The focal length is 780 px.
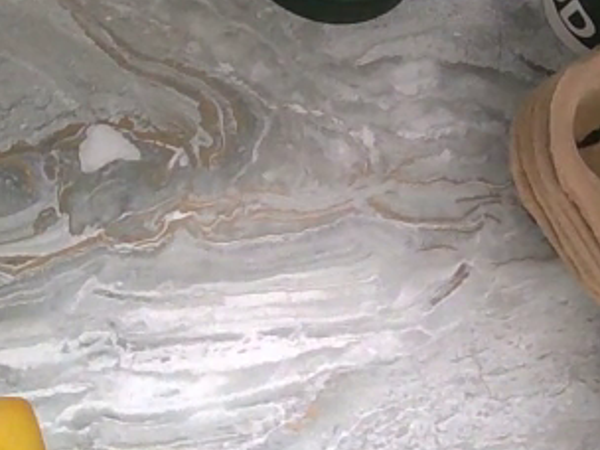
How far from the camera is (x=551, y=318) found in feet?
1.089

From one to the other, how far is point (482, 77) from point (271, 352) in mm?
154

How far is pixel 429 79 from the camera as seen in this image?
0.340 meters

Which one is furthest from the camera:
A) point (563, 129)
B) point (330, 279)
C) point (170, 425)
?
point (330, 279)

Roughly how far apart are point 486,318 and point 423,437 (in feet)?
0.180

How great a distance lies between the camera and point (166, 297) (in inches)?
11.91

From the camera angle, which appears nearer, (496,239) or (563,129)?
(563,129)

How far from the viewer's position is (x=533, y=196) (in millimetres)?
286

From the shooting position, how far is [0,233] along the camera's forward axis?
0.295 metres

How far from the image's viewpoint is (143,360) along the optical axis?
0.976ft

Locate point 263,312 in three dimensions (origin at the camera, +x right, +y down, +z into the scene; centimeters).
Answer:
(-1.3, 3.3, 30.9)

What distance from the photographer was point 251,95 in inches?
12.68

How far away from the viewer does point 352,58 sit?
1.096 feet

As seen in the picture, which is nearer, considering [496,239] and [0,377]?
[0,377]

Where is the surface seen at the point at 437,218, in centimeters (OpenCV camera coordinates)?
(5.9, -0.3, 32.9)

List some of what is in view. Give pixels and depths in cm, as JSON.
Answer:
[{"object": "tabletop", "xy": [265, 269], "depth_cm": 31.1}]

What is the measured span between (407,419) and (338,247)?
7.3cm
